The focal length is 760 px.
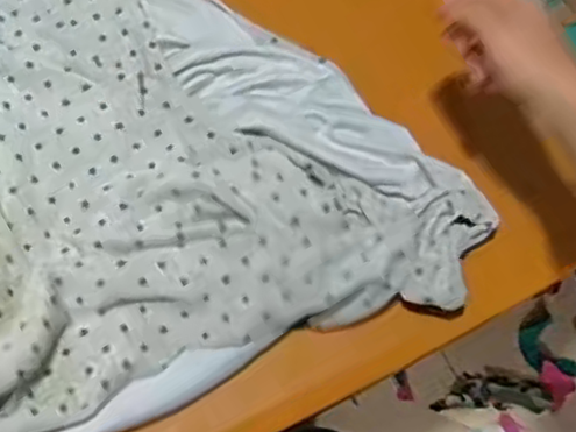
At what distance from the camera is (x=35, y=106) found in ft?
2.014

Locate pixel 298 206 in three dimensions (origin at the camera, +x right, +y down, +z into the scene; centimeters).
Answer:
(0.6, -0.7, 59.7)

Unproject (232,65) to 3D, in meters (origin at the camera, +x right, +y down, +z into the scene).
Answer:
(-0.051, -0.134, 0.677)

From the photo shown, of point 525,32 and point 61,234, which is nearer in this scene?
point 525,32

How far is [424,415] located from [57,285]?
0.942 m

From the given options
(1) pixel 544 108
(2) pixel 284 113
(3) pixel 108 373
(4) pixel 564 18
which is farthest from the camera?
(4) pixel 564 18

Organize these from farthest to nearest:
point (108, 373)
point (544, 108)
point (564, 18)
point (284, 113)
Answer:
point (564, 18) → point (284, 113) → point (108, 373) → point (544, 108)

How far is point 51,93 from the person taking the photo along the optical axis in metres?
0.620

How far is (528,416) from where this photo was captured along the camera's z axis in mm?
1385

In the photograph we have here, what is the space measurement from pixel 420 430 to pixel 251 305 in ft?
2.819

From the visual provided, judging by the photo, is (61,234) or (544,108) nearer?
(544,108)

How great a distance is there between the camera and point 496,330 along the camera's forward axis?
4.587ft

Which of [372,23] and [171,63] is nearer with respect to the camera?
[171,63]

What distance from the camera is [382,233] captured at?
0.614 metres

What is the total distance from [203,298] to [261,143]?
14.2cm

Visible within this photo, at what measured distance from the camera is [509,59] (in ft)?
1.649

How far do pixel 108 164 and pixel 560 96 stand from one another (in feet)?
1.086

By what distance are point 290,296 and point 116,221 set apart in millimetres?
148

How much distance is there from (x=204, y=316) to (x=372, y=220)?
158mm

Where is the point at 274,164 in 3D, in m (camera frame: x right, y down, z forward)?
(-0.013, -0.041, 0.617)

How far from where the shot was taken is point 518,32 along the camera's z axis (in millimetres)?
498

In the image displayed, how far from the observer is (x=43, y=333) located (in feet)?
1.735

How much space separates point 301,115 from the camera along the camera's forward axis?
65.1 cm
